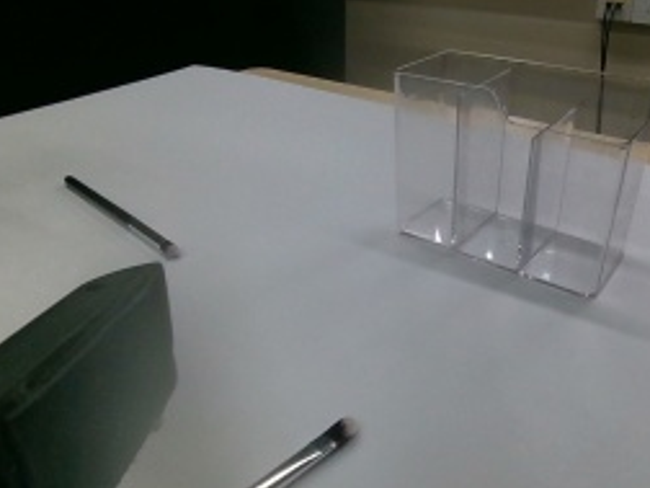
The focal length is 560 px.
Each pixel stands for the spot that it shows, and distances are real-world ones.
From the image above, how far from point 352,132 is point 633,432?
1.172ft

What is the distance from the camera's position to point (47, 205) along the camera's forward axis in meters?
0.41

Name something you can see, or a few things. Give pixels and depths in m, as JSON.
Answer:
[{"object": "lengthwise brush", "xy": [269, 484], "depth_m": 0.202}, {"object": "organizer", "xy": [519, 174], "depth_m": 0.271}]

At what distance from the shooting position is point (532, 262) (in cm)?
28.9

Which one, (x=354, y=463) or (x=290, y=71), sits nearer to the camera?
(x=354, y=463)

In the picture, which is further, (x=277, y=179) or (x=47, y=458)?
(x=277, y=179)

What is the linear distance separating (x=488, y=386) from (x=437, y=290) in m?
0.07

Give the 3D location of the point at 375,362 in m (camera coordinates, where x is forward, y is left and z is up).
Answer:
(0.252, -0.023, -0.053)

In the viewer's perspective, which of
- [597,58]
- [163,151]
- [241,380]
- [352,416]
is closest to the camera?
[352,416]

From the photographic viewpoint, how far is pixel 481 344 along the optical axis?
0.26m

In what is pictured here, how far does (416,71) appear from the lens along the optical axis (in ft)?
1.02

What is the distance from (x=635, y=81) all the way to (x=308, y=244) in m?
0.20

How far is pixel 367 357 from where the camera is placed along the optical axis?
0.26 m

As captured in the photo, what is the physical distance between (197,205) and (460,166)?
0.628 ft

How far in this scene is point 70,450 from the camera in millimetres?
67

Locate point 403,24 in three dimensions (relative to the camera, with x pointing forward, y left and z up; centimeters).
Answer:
(169.6, -24.3, 67.2)

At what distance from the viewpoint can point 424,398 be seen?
0.23 metres

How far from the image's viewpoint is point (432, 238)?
0.33 meters
